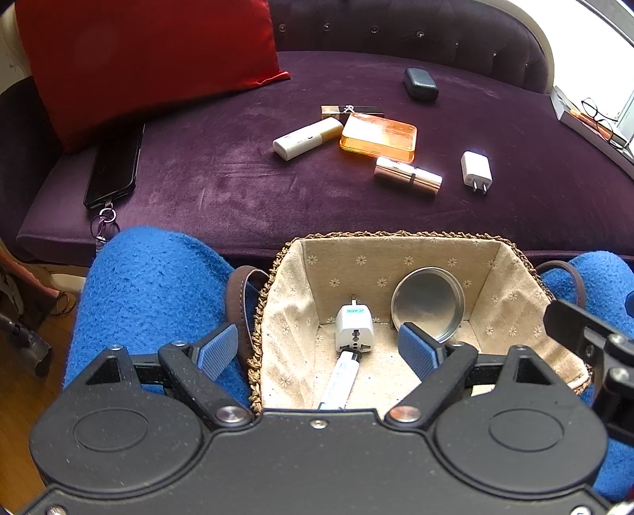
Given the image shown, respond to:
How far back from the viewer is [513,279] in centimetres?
23.5

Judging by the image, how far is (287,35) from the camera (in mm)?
486

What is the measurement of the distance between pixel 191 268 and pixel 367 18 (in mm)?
592

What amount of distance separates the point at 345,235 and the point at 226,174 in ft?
0.478

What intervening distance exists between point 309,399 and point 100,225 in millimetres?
284

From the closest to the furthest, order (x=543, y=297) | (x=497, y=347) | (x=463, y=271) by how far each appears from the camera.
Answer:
(x=543, y=297) → (x=497, y=347) → (x=463, y=271)

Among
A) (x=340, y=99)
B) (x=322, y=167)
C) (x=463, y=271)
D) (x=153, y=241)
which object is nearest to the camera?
(x=153, y=241)

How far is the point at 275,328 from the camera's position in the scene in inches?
7.54

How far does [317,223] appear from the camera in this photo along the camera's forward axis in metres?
0.275

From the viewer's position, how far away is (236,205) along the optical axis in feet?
0.922

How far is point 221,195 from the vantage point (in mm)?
286

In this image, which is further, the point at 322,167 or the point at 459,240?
the point at 322,167

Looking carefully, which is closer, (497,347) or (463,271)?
(497,347)

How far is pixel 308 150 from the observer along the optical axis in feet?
1.038

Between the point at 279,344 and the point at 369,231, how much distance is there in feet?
0.445

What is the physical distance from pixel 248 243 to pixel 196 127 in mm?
204

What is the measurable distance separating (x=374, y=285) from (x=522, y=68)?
679 millimetres

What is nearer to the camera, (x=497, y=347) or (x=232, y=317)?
(x=232, y=317)

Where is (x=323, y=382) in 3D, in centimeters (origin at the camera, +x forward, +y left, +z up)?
(24.3, -0.2, -10.8)

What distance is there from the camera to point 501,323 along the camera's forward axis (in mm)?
240

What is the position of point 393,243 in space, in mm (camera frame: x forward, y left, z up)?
(262, -65, 14)

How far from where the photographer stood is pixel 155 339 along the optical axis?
0.393ft

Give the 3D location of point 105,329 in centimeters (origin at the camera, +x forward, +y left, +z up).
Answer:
(11.5, 10.6, -3.5)
